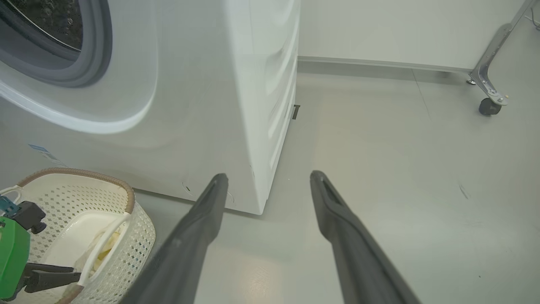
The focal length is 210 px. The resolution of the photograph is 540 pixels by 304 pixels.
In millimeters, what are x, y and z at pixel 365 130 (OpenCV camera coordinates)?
(296, -67, 633)

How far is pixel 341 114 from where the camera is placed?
0.69m

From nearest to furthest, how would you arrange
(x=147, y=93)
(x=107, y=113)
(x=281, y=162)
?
(x=147, y=93) < (x=107, y=113) < (x=281, y=162)

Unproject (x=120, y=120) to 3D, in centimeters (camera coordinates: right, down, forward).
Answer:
(-23.4, -5.0, 32.6)

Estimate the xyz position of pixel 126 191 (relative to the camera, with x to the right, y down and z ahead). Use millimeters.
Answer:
(-247, 68, 362)

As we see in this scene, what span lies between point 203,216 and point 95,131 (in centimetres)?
38.0

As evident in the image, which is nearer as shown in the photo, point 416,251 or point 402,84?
point 416,251

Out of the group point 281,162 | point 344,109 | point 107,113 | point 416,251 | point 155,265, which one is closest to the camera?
point 155,265

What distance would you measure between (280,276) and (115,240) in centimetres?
31.5

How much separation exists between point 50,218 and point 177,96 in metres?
0.47

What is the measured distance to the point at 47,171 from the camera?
0.41m

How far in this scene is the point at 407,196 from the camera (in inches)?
19.04

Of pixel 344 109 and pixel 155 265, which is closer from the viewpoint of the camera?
pixel 155 265

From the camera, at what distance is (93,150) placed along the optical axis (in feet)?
1.31

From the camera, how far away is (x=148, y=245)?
402mm

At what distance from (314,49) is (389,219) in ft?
2.02

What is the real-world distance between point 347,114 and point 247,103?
1.770ft

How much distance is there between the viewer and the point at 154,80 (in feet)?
0.80

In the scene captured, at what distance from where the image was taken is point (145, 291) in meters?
0.05

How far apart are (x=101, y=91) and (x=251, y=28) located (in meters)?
0.24

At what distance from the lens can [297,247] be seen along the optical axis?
1.378 feet

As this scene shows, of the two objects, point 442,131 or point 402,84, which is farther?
point 402,84

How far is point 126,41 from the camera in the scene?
0.22 m
